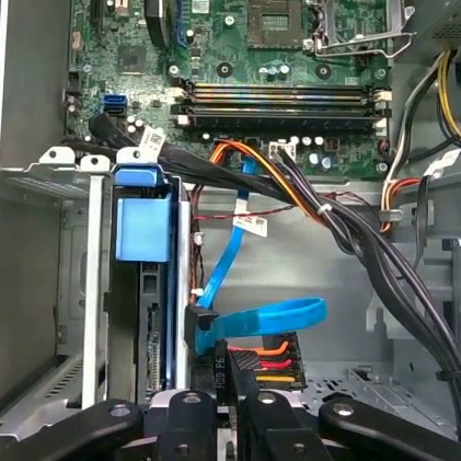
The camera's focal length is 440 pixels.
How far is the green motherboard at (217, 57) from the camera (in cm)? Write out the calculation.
Physical size ~ 23.8 cm
Endpoints: (70, 57), (383, 57)
Size in pixels = 383 - 70 = 313 px
Distance from the camera = focal length * physical size / size in pixels = 440 * 23.8 / 313 = 33.5 cm
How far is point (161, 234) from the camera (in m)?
0.182
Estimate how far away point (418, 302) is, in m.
0.224
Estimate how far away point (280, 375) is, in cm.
17.8
